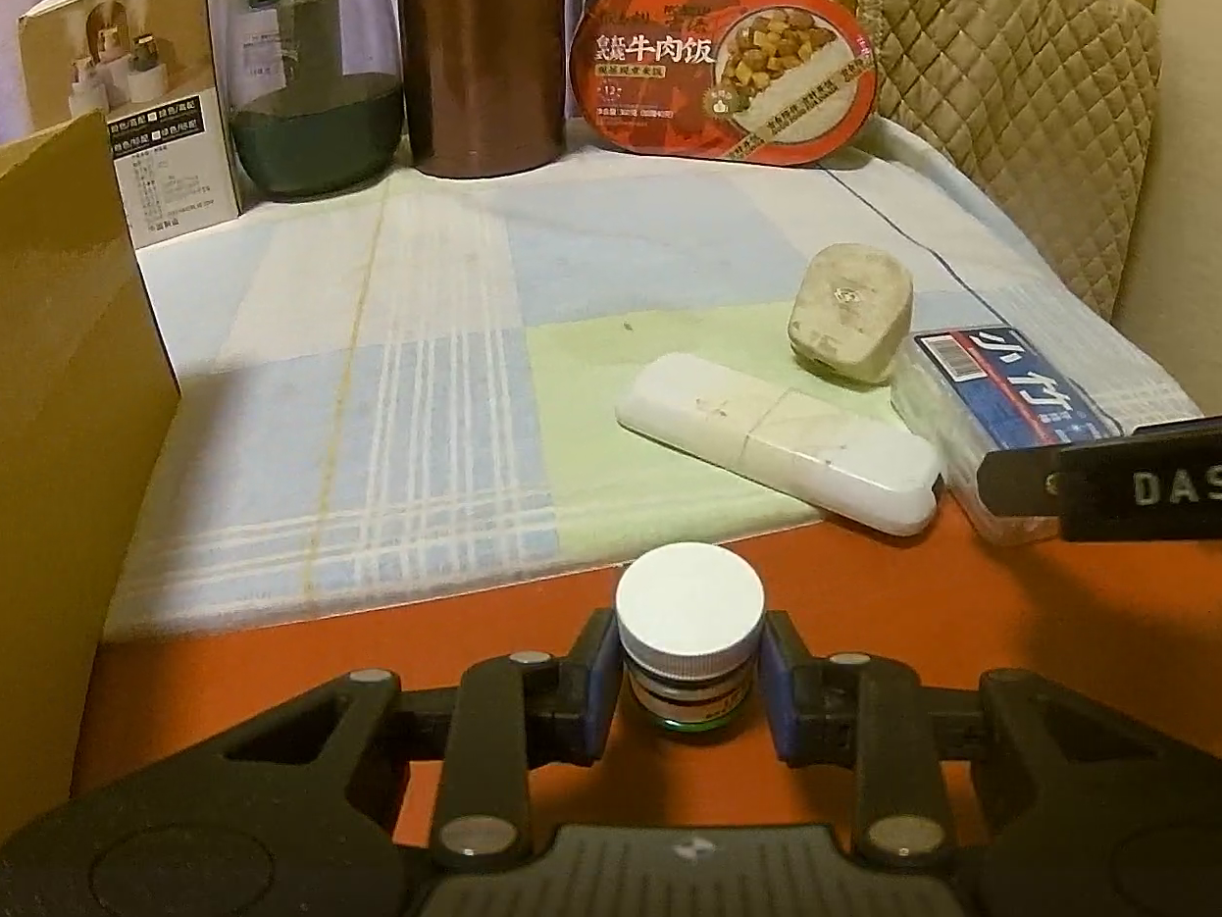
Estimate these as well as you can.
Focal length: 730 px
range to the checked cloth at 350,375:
268 mm.
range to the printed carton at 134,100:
306 mm.
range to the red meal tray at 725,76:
443 mm.
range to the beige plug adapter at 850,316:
268 mm.
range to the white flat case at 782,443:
226 mm.
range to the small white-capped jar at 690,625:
135 mm.
